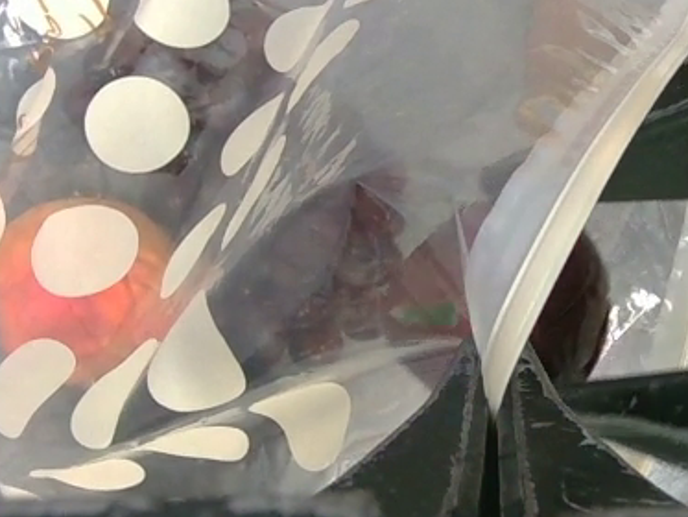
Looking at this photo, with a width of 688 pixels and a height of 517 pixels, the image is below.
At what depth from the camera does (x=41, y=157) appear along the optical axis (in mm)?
315

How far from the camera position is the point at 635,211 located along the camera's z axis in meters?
0.36

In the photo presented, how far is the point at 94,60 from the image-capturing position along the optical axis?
31.6 centimetres

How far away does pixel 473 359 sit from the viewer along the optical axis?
0.419ft

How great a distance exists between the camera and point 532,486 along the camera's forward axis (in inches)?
3.08

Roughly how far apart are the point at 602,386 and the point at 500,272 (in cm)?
3.9

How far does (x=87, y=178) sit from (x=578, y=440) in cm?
25.2

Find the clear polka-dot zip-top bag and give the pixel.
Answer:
(172, 178)

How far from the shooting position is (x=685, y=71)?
0.15m

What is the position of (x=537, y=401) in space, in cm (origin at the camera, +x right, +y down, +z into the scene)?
(2.6, 1.9, 10.6)

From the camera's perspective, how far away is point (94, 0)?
31.4 centimetres

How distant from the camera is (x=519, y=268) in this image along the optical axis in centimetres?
12.8

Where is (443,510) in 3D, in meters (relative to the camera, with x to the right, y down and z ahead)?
(0.009, 0.023, 0.074)
